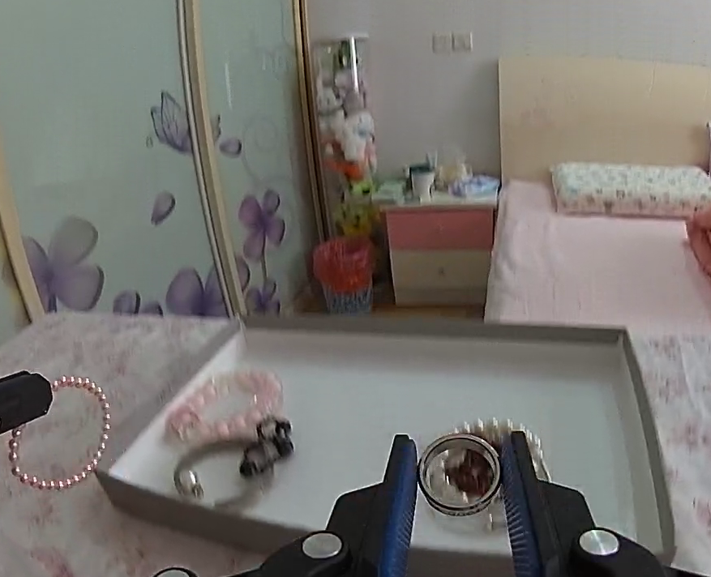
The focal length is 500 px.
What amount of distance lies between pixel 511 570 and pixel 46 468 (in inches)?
13.76

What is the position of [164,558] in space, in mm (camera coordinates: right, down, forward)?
(-117, 148, 241)

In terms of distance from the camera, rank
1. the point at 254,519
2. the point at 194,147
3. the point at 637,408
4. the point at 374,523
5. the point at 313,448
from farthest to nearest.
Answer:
the point at 194,147
the point at 313,448
the point at 637,408
the point at 254,519
the point at 374,523

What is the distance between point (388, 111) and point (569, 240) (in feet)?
3.73

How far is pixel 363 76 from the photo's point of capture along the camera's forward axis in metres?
2.07

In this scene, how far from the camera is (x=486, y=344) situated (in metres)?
0.37

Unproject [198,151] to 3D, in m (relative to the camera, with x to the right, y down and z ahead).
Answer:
(-0.535, -0.450, 1.570)

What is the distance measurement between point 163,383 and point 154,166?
45.25 inches

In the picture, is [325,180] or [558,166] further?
[325,180]

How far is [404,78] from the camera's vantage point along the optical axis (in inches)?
83.24

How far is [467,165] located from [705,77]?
1.15m

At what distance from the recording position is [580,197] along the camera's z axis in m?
1.60

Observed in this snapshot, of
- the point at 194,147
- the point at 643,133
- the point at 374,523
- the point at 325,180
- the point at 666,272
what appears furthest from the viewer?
the point at 325,180

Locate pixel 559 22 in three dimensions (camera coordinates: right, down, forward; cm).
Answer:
(80.9, -116.8, 180.2)

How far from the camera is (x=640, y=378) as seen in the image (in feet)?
0.90

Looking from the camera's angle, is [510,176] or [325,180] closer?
[510,176]

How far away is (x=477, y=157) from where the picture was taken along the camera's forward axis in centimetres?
215.6

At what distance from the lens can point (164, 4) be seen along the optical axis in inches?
51.44

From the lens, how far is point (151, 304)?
1.39m

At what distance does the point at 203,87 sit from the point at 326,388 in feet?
4.69

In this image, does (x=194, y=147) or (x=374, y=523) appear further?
(x=194, y=147)

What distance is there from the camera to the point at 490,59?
1.97m

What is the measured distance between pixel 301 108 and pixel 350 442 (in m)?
2.14
